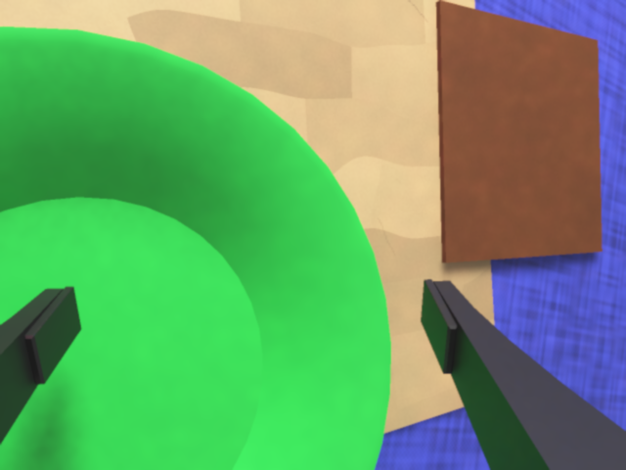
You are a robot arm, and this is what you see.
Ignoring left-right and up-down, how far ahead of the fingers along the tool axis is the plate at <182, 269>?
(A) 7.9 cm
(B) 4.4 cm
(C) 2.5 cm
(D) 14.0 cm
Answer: C
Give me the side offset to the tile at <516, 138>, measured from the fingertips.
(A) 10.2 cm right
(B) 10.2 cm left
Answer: A
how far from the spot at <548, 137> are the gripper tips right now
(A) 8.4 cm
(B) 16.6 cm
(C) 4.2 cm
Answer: B
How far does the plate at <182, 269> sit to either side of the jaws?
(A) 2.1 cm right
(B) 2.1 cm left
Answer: B
